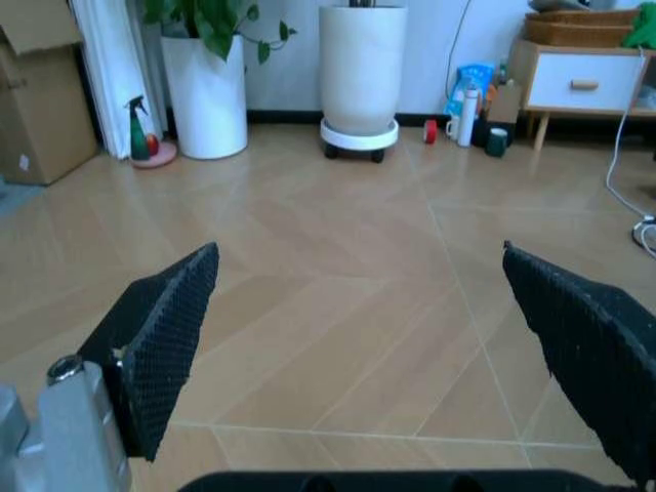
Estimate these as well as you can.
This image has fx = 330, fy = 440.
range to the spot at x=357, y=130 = 155.4 cm
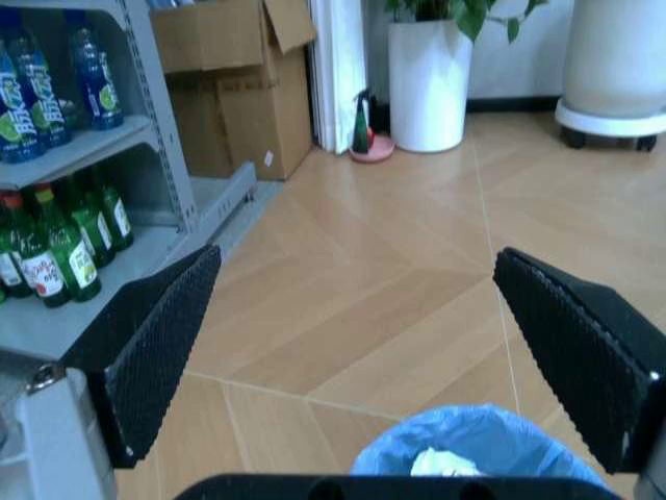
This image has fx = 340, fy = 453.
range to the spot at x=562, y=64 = 171.3 cm
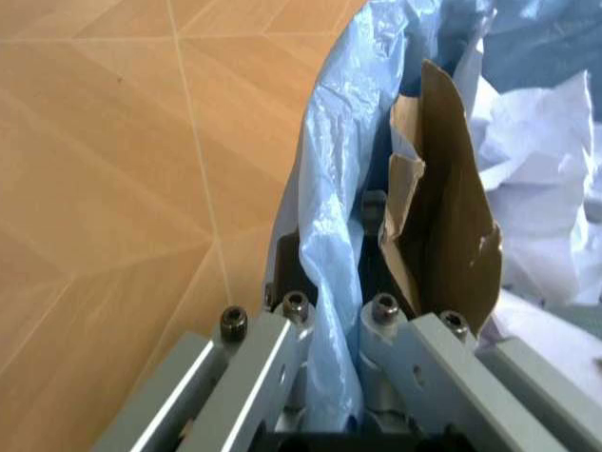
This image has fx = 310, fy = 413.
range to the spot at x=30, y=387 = 37.3 cm
